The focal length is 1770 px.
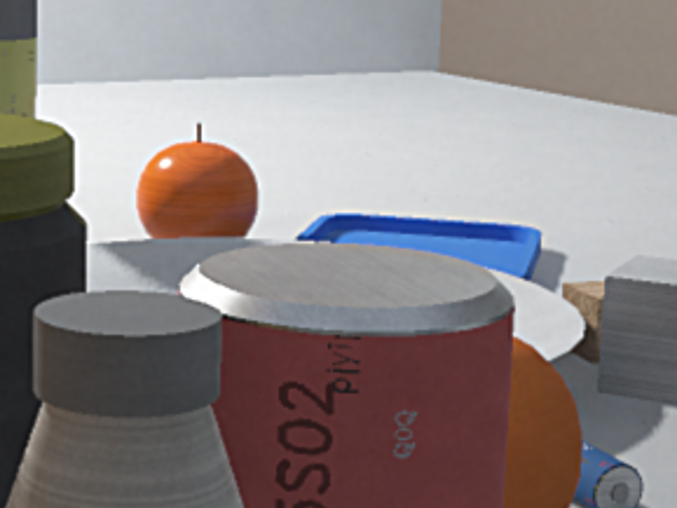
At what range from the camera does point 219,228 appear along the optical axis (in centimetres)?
91.1

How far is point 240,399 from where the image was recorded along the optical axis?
0.374 metres

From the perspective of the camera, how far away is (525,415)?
1.619 ft

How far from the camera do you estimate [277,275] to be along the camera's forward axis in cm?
39.4

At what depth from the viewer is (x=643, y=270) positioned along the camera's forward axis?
72.0cm

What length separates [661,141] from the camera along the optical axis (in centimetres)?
142.8
